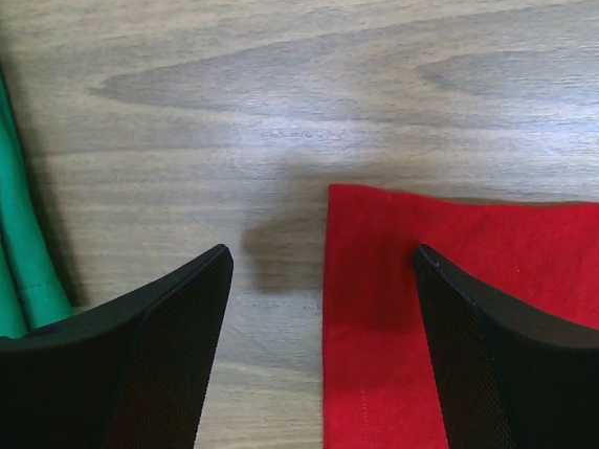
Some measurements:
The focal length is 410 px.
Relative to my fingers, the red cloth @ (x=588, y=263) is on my right.
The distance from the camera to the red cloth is 5.8 inches.
